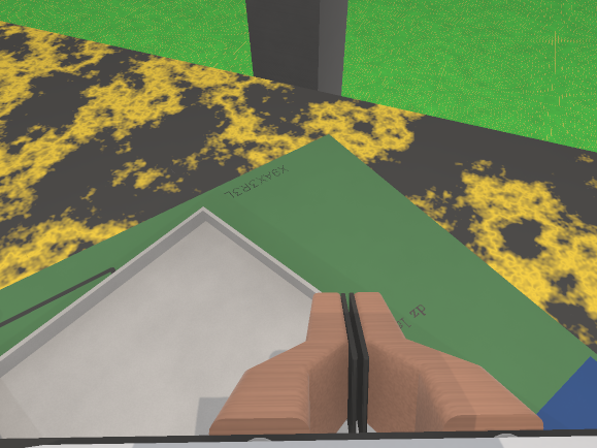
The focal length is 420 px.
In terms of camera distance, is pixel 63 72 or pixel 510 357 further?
pixel 63 72

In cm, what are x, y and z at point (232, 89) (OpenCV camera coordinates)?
(-6.8, -13.8, 42.9)

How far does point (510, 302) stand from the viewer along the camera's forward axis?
26.8 centimetres

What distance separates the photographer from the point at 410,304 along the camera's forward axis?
269 millimetres

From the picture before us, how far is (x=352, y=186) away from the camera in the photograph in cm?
33.7

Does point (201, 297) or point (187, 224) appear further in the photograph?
point (187, 224)

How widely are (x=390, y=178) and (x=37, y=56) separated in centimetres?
41.9

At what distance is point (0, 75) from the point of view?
449mm

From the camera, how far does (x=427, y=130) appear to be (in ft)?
1.256

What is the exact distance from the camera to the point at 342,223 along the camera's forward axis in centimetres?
31.2

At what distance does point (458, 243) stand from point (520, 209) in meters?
0.065

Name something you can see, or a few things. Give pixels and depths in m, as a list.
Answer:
- tray [152,342]: 0.252 m

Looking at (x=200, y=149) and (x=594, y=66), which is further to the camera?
(x=594, y=66)

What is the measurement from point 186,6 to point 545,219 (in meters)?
2.463

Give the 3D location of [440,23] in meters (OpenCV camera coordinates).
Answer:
(0.747, -1.053, 2.164)

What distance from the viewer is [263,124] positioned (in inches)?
15.40

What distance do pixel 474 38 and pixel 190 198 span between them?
2.173m

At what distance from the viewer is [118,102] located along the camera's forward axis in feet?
1.364
